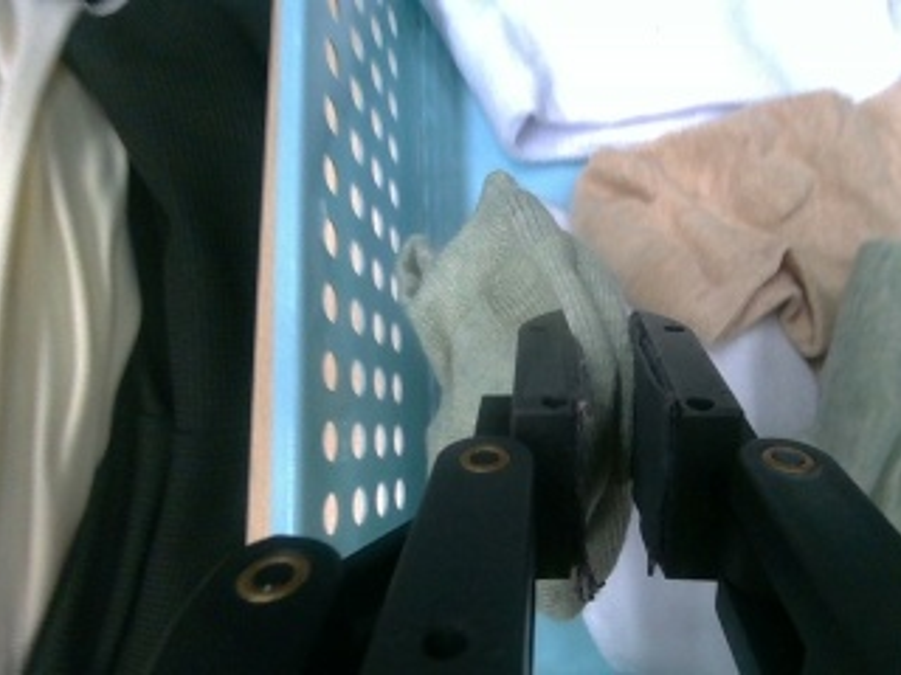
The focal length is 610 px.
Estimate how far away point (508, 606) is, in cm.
5.2
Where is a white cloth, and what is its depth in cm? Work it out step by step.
Pixel: (674, 49)
Edges: (465, 81), (893, 81)
Span in pixels = 893 − 465 = 428 px
Physical span ≈ 14.2 cm
Depth = focal length × physical span / span in pixels = 610 × 14.2 / 428 = 20.2 cm
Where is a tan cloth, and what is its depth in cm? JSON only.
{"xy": [775, 212], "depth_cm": 18.6}
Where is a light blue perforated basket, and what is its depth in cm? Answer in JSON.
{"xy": [322, 212], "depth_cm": 13.5}
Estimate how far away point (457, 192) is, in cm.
21.0
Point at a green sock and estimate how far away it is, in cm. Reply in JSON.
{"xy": [488, 288], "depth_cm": 11.7}
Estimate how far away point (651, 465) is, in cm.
8.6
